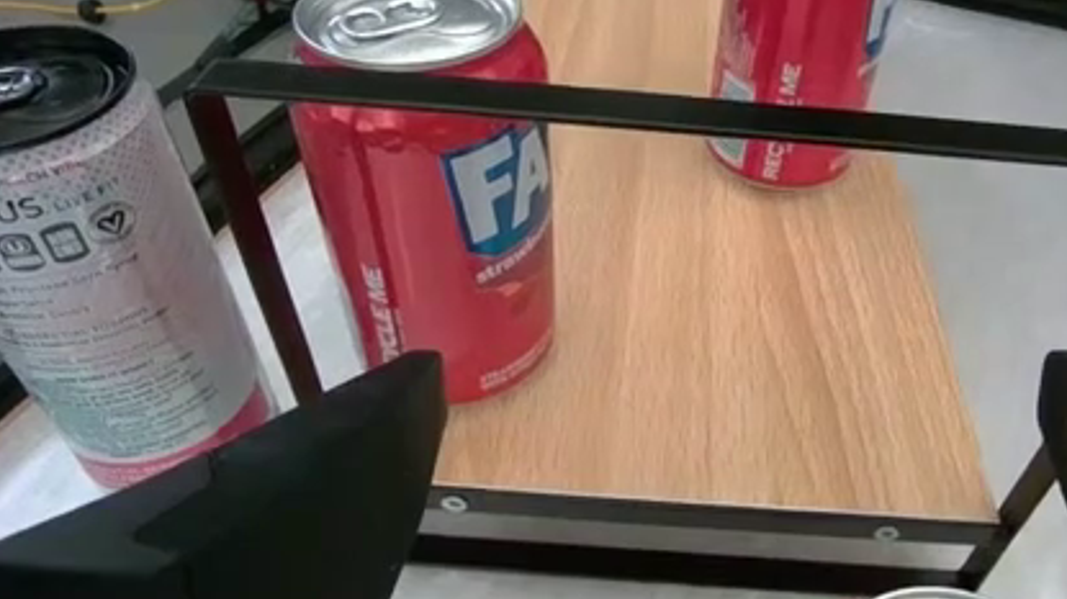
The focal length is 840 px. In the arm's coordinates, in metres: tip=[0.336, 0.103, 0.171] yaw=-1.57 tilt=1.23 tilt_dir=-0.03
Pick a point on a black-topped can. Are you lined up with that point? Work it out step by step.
Black-topped can: pixel (8, 124)
Spot straight below the gripper: below the image
Gap right in the image ≈ -0.149 m
Gap up in the image ≈ 0.080 m
Image right, in the arm's axes = (cos(yaw), sin(yaw)) = (cos(-1.57), sin(-1.57)) = (0.001, -1.000)
Image up, in the arm's axes = (-sin(yaw), cos(yaw)) = (1.000, 0.001)
Move = gap right * image right + gap up * image up = -0.149 * (0.001, -1.000) + 0.080 * (1.000, 0.001) = (0.080, 0.149) m
New position = tip + move = (0.336, 0.103) + (0.080, 0.149) = (0.416, 0.252) m
Length of the move = sqrt(0.080^2 + 0.149^2) = 0.169 m
Lined up (within 0.02 m)? 0.169 >= 0.02, so no
